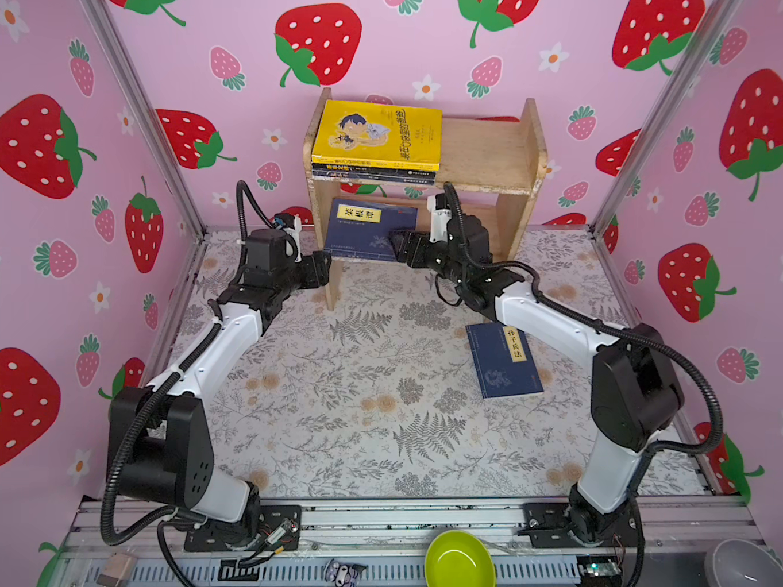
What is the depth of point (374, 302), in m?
1.076
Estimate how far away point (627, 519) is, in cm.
75.6
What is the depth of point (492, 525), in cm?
76.8
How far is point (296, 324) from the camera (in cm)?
103.6
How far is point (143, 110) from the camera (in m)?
0.955
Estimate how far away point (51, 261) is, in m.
0.717
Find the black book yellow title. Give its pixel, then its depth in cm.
(378, 174), 70.8 cm
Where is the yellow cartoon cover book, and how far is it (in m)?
(365, 134), 0.722 m
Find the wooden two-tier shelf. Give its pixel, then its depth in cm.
(500, 157), 75.2 cm
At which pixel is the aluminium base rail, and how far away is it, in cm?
(530, 543), 74.0 cm
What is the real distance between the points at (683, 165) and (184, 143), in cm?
118.3
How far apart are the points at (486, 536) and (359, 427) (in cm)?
30.2
